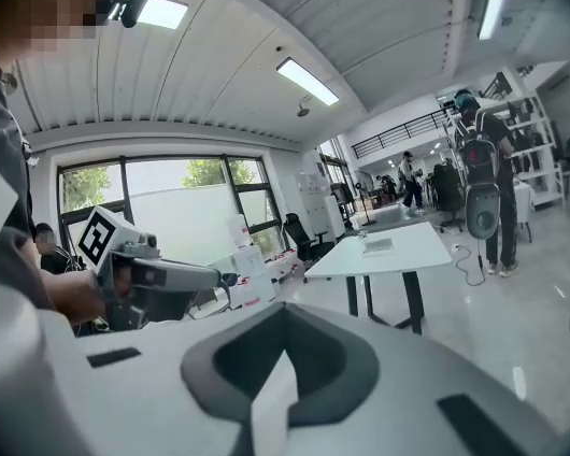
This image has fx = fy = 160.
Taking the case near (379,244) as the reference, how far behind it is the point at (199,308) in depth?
0.89 m
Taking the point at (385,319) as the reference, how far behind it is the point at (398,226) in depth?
1.76 m
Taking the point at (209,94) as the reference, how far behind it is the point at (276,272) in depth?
1.12 m
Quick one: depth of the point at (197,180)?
2.47 m
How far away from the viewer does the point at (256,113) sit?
2.30 m
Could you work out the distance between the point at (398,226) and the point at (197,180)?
3.91 m
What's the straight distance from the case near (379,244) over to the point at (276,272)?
2.08 m
